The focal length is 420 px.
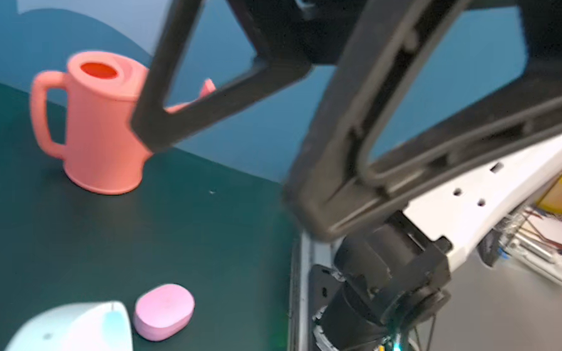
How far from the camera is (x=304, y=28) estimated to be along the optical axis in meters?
0.18

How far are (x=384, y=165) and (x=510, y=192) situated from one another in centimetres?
30.2

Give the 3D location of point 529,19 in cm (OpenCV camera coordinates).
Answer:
(4.8, -2.7, 10.4)

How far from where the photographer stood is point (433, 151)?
97 millimetres

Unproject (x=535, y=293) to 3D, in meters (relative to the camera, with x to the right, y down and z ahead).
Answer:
(0.370, 0.171, 0.683)

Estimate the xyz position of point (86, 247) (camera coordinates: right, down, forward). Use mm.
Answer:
(-196, 66, 393)

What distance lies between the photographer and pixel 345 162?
0.293ft

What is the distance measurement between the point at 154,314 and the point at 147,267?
7.6cm

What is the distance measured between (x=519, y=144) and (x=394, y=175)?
2.6 centimetres

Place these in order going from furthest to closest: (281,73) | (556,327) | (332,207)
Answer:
(556,327) > (281,73) > (332,207)

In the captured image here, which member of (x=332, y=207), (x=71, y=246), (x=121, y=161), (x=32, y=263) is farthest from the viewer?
(x=121, y=161)

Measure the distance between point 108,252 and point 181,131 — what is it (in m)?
0.29

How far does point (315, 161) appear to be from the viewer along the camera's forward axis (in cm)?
8.5

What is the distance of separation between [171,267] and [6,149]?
23.6 centimetres

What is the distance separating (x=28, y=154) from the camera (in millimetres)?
462

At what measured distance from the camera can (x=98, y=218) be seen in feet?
1.41

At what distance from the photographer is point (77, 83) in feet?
1.32

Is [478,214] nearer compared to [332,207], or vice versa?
[332,207]

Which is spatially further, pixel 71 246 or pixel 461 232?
pixel 71 246

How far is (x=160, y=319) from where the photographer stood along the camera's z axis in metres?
0.34

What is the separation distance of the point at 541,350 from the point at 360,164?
24.25 inches

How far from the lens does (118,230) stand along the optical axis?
1.411 feet

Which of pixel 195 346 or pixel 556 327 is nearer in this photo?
pixel 195 346
